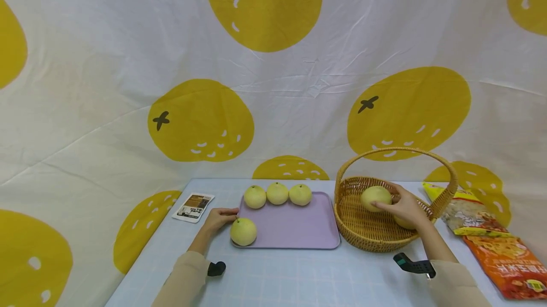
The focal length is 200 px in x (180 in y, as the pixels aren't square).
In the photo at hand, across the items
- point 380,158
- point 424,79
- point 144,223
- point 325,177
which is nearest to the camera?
point 424,79

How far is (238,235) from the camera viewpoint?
52.4 centimetres

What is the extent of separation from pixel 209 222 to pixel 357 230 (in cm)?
41.7

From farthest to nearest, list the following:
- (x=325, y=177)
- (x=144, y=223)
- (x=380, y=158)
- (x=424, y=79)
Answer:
(x=325, y=177), (x=380, y=158), (x=144, y=223), (x=424, y=79)

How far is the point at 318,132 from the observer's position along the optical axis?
0.643 metres

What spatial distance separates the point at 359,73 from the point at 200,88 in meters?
0.435

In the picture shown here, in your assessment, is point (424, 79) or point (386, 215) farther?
point (386, 215)

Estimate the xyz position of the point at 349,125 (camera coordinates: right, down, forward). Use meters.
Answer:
(0.233, -0.095, 0.609)

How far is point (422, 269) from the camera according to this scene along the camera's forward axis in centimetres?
38.6

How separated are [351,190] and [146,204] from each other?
649mm

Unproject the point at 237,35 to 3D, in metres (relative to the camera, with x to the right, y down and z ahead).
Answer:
(-0.090, -0.321, 0.485)

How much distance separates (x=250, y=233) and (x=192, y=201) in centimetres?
28.4

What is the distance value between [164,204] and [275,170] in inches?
15.89

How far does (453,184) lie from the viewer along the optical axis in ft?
1.439

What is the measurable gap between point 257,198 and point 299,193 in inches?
5.34

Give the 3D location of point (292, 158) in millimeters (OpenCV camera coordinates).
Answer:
(68, 25, 723)

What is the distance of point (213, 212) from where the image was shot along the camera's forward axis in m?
0.587

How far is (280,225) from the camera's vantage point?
599 millimetres

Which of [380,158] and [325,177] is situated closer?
[380,158]

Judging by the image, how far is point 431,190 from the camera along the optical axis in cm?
64.7

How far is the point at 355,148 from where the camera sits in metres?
0.655

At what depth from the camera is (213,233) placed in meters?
0.550

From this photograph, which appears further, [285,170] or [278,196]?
[285,170]
